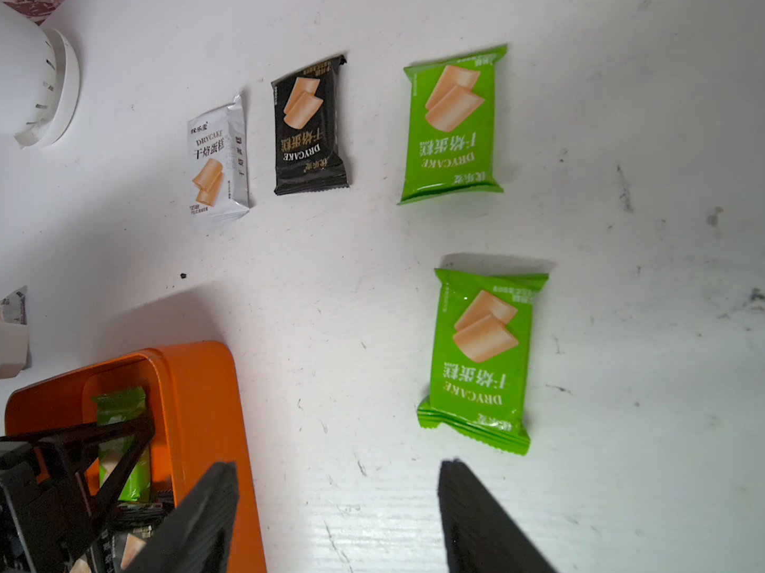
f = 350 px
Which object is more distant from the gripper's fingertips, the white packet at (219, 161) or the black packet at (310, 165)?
The white packet
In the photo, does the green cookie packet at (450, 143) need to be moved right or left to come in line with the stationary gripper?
Left
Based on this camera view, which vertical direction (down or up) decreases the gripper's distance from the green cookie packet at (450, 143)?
Up
